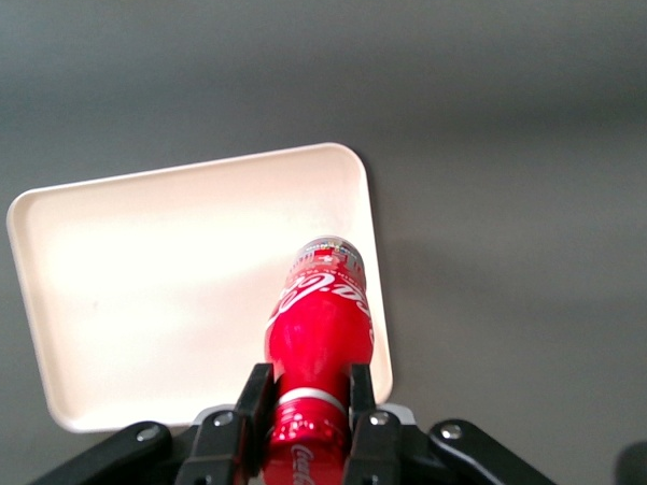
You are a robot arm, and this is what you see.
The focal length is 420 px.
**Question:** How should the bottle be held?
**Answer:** Grip it firmly around the body without squeezing hard enough to dent it.

**Question:** The bottle at pixel column 319, row 319 is how far from the camera (centimetres)?
**Answer:** Its depth is about 15.9 centimeters.

**Question:** How far away from the viewer does the cream-white tray at pixel column 144, row 288 sit (centimetres)?
**Answer:** Somewhere near 43.8 centimeters.

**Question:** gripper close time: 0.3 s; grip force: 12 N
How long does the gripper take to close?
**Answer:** 0.3 s

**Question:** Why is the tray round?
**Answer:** It's rectangular, with rounded corners.

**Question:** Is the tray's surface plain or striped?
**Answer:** Plain

**Question:** distance camera point column 59, row 144
I need it in centimetres.
**Answer:** The camera is 43.1 centimeters from point column 59, row 144.

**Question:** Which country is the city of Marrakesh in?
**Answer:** Morocco

